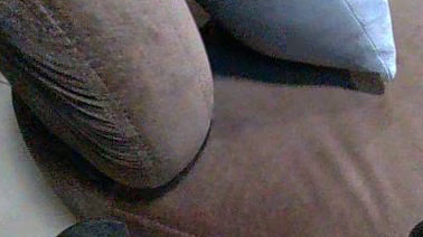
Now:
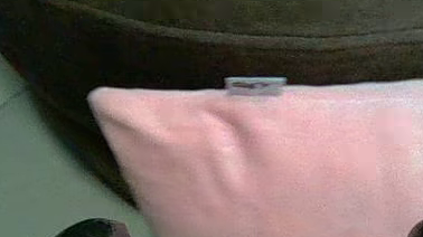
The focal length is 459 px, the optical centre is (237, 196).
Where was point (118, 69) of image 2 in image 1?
out of view
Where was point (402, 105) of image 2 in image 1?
out of view
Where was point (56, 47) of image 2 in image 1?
out of view
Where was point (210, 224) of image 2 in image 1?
out of view
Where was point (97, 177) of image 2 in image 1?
out of view
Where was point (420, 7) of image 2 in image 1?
out of view
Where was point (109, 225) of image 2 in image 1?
on the gripper
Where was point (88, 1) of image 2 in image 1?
out of view
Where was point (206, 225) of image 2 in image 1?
out of view
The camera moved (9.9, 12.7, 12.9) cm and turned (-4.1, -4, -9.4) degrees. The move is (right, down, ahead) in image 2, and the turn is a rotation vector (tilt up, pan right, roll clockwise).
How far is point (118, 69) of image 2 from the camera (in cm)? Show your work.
Match in image 1: out of view, so can't triangulate
Depth by eye: about 30.3 cm
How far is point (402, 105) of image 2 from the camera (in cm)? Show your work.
Match in image 1: out of view, so can't triangulate
Depth by eye: about 22.8 cm
